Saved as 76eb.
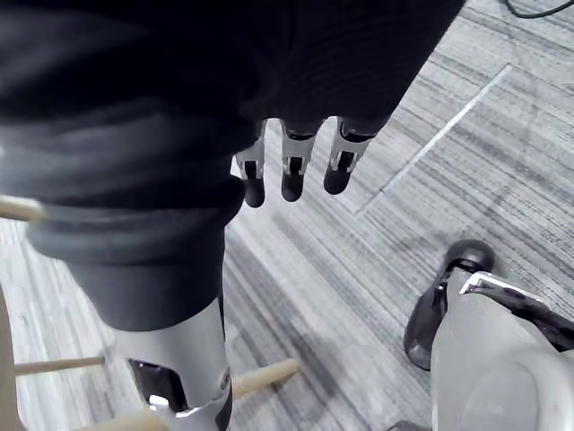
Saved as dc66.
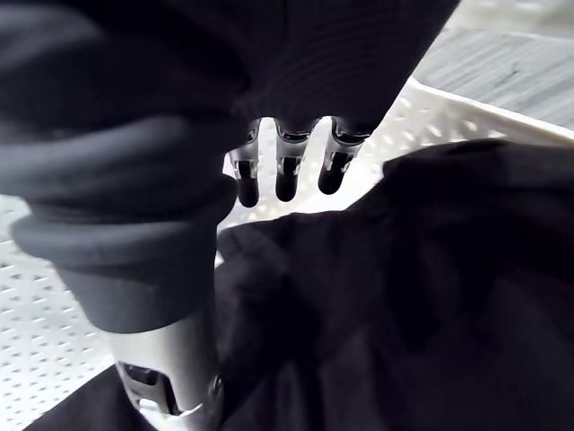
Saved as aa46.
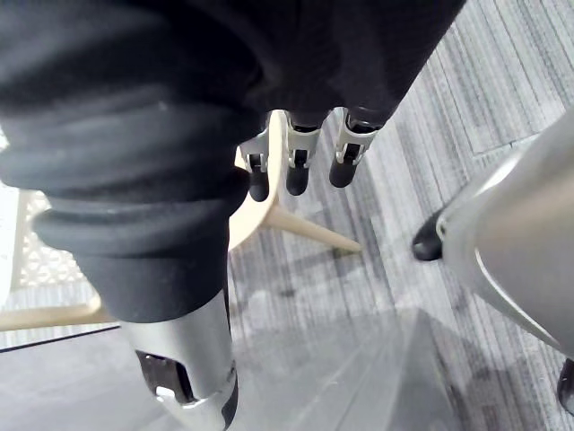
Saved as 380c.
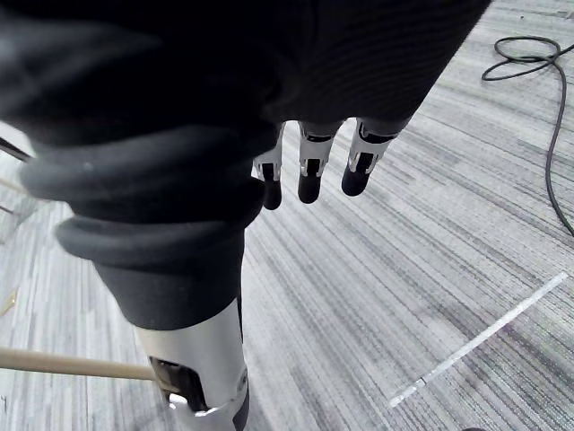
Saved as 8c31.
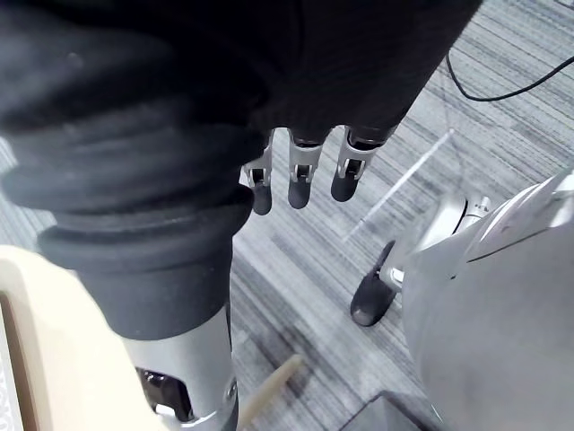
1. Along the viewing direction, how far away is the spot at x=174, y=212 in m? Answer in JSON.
{"result_m": 0.052}
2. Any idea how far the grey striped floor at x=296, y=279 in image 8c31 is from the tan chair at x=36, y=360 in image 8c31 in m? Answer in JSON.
{"result_m": 0.463}
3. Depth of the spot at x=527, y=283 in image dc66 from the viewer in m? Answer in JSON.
{"result_m": 0.118}
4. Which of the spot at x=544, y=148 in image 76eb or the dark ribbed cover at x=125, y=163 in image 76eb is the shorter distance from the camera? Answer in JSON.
{"result": "dark ribbed cover at x=125, y=163 in image 76eb"}
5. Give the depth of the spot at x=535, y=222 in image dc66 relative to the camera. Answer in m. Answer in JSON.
{"result_m": 0.132}
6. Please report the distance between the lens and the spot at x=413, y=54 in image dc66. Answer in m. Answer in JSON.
{"result_m": 0.064}
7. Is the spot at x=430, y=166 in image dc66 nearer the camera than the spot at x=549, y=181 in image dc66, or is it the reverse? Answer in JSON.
{"result": "spot at x=549, y=181 in image dc66"}
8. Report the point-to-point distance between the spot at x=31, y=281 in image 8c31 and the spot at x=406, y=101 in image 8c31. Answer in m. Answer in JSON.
{"result_m": 0.400}
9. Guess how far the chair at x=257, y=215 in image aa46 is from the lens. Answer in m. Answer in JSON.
{"result_m": 0.275}
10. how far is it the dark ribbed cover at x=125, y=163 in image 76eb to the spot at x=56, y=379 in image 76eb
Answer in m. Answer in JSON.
{"result_m": 1.186}
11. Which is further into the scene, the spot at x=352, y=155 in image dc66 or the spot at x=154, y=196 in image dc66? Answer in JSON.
{"result": "spot at x=352, y=155 in image dc66"}
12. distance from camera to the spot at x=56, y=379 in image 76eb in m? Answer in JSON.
{"result_m": 0.866}
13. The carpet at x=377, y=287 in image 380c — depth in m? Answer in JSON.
{"result_m": 0.513}
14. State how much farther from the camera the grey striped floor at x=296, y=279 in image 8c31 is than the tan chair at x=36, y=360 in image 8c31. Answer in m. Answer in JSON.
{"result_m": 0.349}
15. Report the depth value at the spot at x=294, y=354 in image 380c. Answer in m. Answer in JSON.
{"result_m": 0.520}
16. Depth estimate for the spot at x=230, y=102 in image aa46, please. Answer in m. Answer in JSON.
{"result_m": 0.047}
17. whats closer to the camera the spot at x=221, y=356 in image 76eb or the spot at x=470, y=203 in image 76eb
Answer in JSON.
{"result": "spot at x=221, y=356 in image 76eb"}
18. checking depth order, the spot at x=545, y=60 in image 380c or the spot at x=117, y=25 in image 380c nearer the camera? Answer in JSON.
{"result": "spot at x=117, y=25 in image 380c"}
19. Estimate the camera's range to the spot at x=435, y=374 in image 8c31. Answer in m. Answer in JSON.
{"result_m": 0.159}
